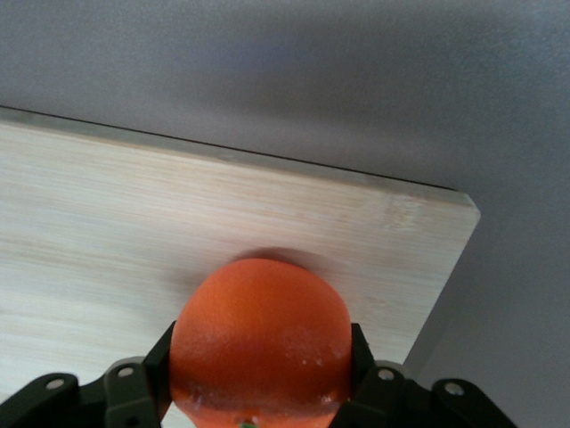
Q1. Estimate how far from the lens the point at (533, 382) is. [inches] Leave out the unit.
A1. 8.2

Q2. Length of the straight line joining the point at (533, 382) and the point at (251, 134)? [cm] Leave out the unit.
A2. 22.4

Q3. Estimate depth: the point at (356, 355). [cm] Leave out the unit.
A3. 12.6

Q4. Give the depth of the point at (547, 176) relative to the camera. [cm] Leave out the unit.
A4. 14.4

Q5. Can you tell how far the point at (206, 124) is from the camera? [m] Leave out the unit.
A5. 0.139

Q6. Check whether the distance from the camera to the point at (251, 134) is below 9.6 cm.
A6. nope

